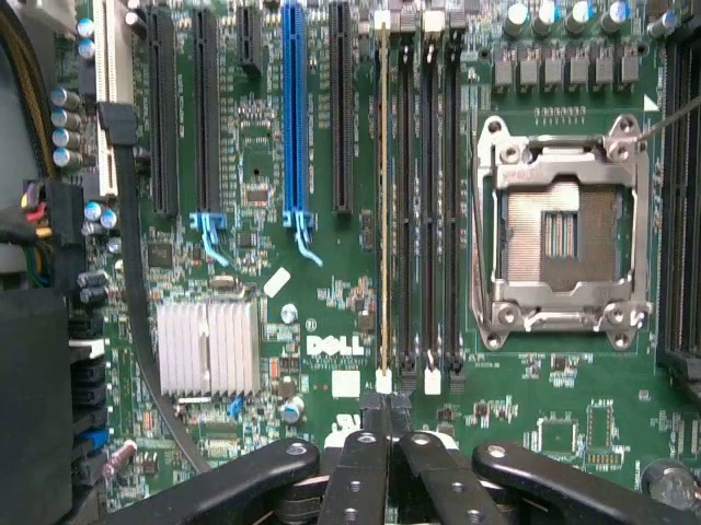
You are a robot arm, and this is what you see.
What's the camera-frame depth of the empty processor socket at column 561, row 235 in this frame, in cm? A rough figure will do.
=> About 19 cm
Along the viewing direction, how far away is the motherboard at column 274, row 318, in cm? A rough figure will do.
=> About 20 cm
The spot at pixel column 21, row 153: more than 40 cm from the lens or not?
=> No
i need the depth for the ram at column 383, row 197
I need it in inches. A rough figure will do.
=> About 7 in
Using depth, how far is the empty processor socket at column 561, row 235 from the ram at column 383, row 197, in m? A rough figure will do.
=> About 0.08 m
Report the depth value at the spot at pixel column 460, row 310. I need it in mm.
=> About 194 mm
